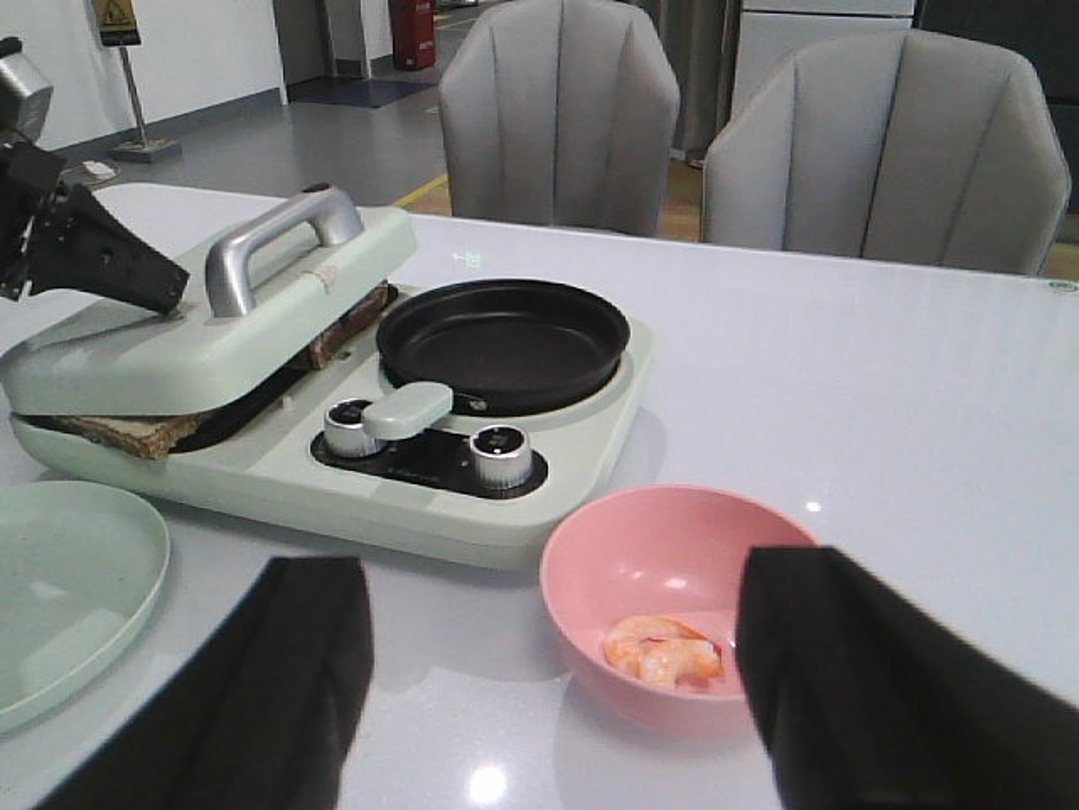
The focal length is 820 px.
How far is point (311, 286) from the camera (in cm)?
48.7
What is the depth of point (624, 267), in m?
0.826
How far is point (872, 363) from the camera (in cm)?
65.6
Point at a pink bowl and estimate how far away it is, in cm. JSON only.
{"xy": [661, 549], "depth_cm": 41.4}
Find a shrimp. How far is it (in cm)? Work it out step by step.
Location: (649, 648)
Opposite edges: (605, 641), (718, 659)
Size in pixels = √((718 − 605)² + (659 − 641)²) = 114 px
Physical size ≈ 5.4 cm
Distance = focal length × physical size ÷ size in pixels = 820 × 5.4 ÷ 114 = 38.8 cm
